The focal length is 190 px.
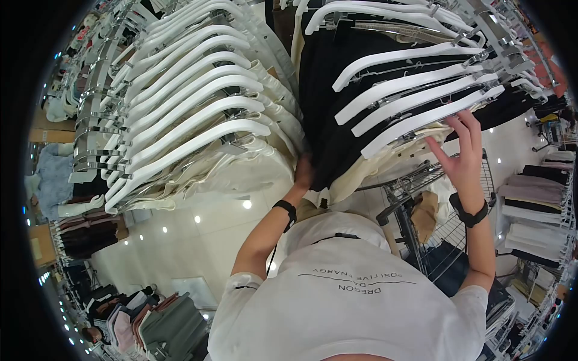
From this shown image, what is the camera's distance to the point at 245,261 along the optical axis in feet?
1.239

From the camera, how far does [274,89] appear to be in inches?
10.96

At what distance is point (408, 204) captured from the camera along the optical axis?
2.921 feet

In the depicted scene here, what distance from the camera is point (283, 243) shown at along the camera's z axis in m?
0.579

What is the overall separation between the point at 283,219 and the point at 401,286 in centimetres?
35.2

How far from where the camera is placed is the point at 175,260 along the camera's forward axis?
1.870m

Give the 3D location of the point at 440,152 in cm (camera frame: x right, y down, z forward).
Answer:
(22.7, -6.2, 25.0)

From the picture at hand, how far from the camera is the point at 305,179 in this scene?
0.588m

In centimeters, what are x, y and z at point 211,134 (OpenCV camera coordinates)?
(-9.8, -5.5, 16.6)

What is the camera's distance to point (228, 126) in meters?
0.169

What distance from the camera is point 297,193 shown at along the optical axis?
0.549 meters

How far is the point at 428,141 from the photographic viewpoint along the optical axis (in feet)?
0.849

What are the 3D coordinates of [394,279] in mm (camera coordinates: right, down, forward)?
(138, 145, 247)
